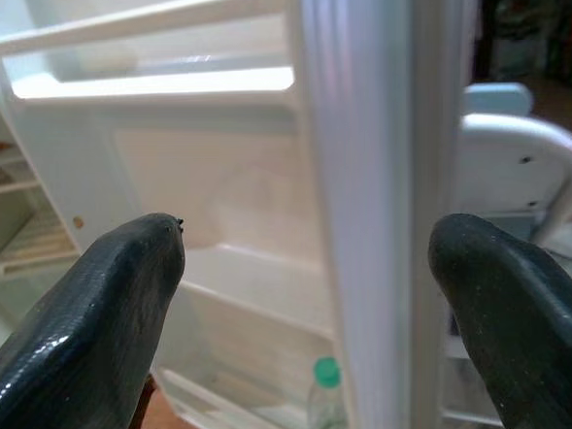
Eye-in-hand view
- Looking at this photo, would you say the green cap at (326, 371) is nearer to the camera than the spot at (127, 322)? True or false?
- False.
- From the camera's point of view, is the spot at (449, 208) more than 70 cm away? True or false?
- False.
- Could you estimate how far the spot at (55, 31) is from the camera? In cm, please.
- 30.5 cm.
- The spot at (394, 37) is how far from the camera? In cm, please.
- The camera is 21.9 cm from the spot at (394, 37).
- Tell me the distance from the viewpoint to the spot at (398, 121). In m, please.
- 0.248 m from the camera.
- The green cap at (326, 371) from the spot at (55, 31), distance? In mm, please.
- I'd say 410 mm.
